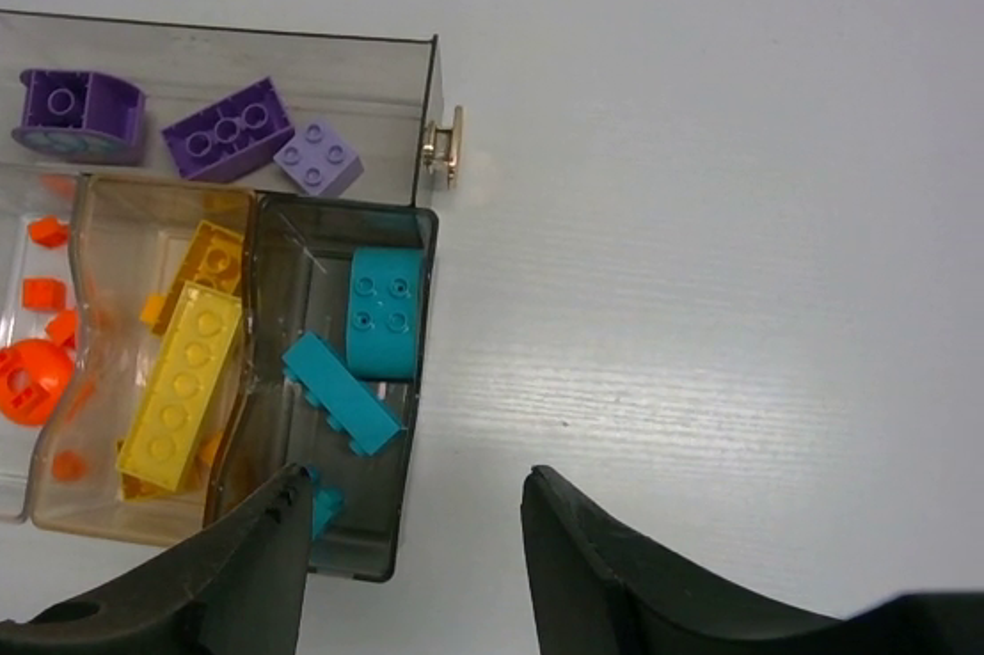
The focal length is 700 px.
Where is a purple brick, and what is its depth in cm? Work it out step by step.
Location: (235, 135)
Edges: (175, 165), (287, 110)
Apparent size = sqrt((287 - 175)^2 + (165 - 110)^2) = 125 px
Physical size: about 6.4 cm
Distance = focal length * physical size / apparent size = 700 * 6.4 / 125 = 35.8 cm
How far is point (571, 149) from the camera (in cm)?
36.3
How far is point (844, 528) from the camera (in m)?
0.337
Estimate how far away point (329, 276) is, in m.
0.367
